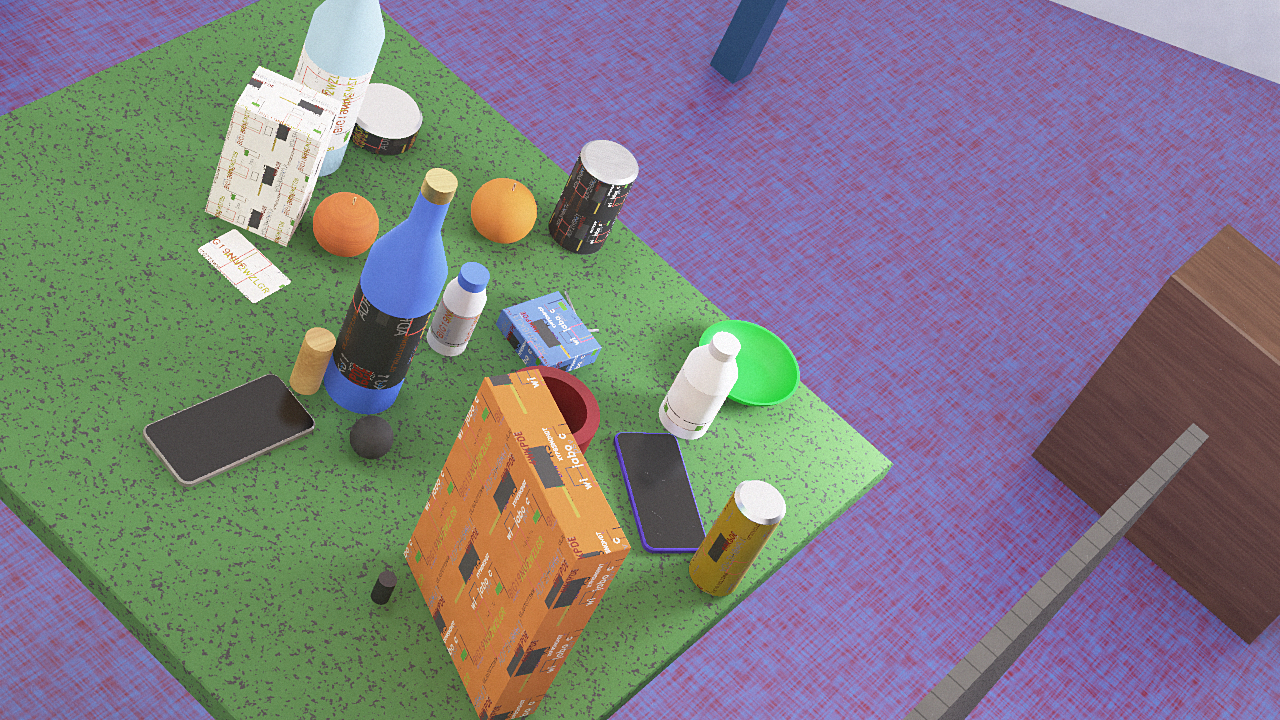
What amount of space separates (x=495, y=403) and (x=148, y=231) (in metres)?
0.54

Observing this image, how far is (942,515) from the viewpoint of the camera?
12.142 ft

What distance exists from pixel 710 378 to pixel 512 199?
0.998 ft

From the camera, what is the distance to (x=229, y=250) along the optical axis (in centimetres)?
226.2

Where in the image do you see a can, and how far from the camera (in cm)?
(737, 537), 211.8 cm

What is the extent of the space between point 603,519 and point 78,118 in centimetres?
82.1

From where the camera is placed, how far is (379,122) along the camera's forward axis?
2.41 m

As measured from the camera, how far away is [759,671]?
3.36 meters

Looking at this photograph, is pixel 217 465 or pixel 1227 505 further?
pixel 1227 505

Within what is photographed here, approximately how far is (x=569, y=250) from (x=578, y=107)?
1.66m

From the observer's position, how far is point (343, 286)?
228.5cm

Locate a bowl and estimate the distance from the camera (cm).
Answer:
(759, 364), 241.5 cm

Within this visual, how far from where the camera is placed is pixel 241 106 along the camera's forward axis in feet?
7.13

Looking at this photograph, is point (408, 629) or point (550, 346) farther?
point (550, 346)

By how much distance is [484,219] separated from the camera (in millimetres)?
2361

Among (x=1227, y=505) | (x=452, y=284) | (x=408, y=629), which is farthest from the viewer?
(x=1227, y=505)

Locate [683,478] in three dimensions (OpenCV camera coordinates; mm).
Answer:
(45, 122, 2266)

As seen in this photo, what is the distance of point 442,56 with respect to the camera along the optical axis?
4.01 m

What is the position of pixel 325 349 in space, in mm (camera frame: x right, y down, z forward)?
(-304, -10, 2132)
